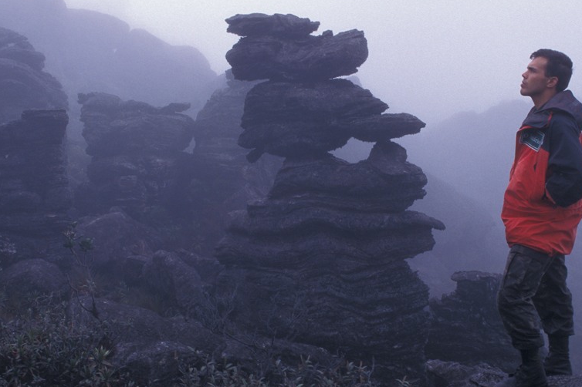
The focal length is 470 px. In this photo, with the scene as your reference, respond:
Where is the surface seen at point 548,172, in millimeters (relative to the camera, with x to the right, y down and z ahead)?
(2738, -226, 4932)

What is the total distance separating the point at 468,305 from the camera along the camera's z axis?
18097 millimetres

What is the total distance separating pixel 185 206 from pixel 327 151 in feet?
52.0

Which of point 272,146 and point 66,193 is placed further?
point 66,193

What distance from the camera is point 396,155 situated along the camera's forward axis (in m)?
19.1

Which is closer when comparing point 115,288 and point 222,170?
point 115,288

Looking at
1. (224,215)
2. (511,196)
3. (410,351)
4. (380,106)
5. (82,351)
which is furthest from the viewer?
(224,215)

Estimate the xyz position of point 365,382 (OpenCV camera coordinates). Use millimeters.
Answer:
(1328, 3371, 8255)

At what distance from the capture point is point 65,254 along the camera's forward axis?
25033 mm

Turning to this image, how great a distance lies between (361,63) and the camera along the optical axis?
64.7 feet

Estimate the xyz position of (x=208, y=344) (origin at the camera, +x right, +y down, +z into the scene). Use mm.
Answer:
(-2015, 3699, 11486)

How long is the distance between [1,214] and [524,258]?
2616 cm

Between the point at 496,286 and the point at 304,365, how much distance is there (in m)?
12.3

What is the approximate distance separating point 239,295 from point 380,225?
584 cm

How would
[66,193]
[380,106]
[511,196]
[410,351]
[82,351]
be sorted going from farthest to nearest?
1. [66,193]
2. [380,106]
3. [410,351]
4. [82,351]
5. [511,196]

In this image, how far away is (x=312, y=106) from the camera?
1958cm

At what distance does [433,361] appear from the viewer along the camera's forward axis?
11.3m

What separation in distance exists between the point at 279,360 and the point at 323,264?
27.9 ft

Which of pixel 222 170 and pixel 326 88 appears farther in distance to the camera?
pixel 222 170

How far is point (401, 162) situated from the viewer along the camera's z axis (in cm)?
1872

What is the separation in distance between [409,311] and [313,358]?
15.8 feet

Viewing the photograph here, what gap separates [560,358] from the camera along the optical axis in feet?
18.9

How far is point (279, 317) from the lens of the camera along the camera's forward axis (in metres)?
16.3
